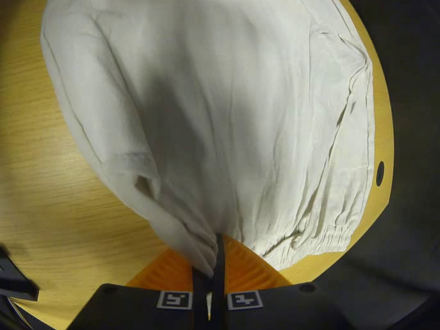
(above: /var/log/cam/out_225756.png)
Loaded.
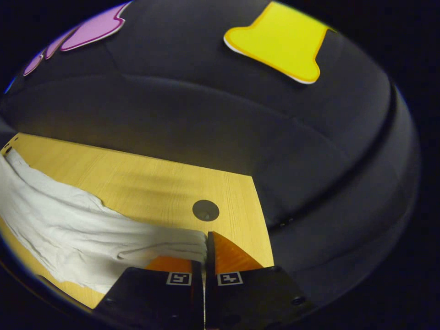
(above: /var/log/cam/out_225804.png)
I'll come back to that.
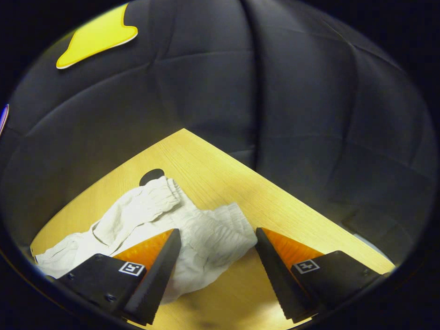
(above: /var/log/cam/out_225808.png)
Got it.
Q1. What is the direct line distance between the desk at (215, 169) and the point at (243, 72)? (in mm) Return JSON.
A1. {"result_mm": 315}

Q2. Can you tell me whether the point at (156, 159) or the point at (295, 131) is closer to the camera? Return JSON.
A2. {"result": "point at (156, 159)"}

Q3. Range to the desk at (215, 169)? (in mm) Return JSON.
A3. {"result_mm": 249}

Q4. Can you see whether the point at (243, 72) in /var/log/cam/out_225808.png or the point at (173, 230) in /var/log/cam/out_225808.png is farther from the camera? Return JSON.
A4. {"result": "point at (243, 72) in /var/log/cam/out_225808.png"}

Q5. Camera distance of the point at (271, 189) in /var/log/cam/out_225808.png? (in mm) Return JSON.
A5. {"result_mm": 191}

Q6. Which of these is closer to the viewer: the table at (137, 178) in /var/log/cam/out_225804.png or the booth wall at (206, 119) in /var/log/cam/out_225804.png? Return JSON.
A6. {"result": "booth wall"}

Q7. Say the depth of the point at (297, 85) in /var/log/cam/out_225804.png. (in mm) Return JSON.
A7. {"result_mm": 183}

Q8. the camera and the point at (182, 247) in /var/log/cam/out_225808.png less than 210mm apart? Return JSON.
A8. {"result": true}

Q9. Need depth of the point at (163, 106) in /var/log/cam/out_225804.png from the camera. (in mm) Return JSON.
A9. {"result_mm": 206}

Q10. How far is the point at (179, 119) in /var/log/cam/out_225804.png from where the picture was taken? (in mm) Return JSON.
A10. {"result_mm": 232}

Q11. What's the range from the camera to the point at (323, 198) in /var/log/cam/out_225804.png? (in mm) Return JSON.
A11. {"result_mm": 377}

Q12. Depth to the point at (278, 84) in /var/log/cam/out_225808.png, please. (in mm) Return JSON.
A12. {"result_mm": 321}

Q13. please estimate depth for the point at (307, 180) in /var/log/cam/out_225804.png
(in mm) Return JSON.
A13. {"result_mm": 400}

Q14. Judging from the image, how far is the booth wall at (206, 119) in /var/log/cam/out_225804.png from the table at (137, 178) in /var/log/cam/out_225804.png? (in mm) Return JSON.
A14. {"result_mm": 201}

